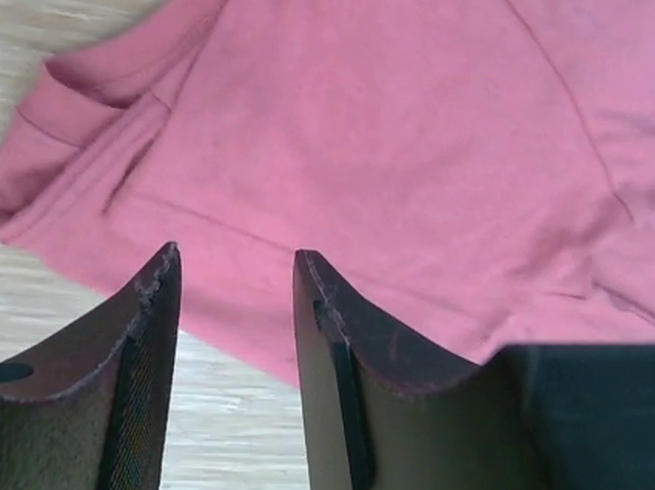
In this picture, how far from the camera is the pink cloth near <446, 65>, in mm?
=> 261 millimetres
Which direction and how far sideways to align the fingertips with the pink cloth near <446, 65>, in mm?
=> Right 87 millimetres
